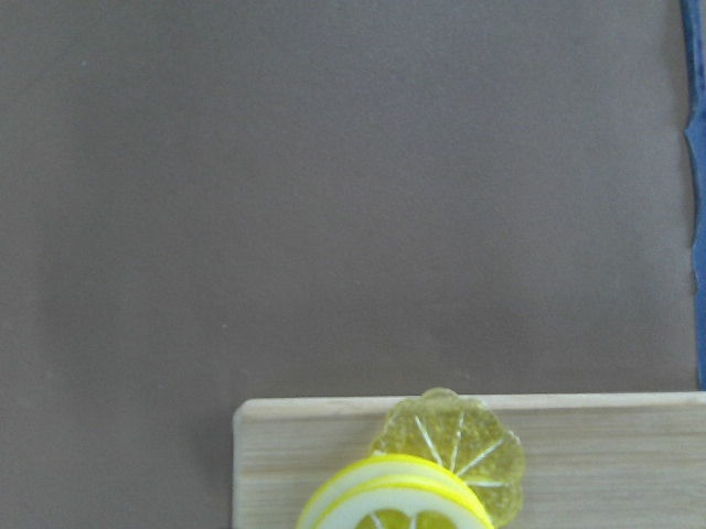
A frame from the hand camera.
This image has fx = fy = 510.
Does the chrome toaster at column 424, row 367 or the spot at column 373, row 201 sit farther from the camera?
not visible

Give a pixel on a yellow lemon slice, and its distance along the optical axis in centimetres.
column 392, row 503, 13 cm

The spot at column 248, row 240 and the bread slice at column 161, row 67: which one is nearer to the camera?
no bread slice visible

Let me know the depth of the spot at column 310, row 358. Answer in centimetres.
18 cm

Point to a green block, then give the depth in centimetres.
no green block in this image

